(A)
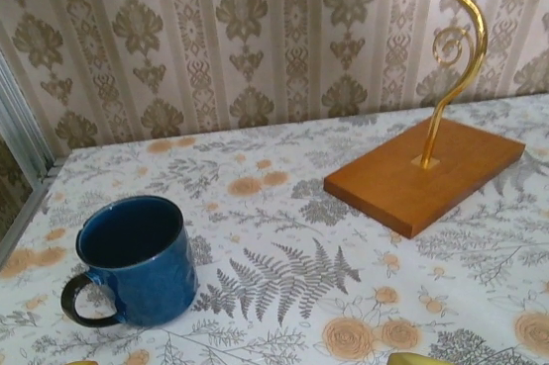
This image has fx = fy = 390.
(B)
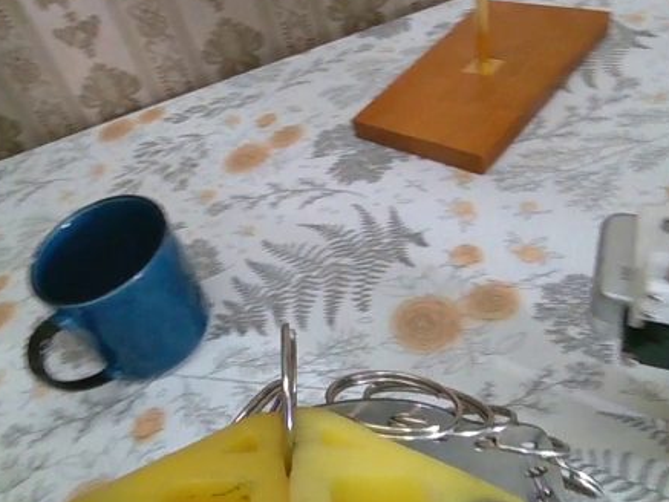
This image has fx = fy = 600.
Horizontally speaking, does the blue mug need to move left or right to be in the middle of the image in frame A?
Right
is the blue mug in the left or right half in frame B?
Left
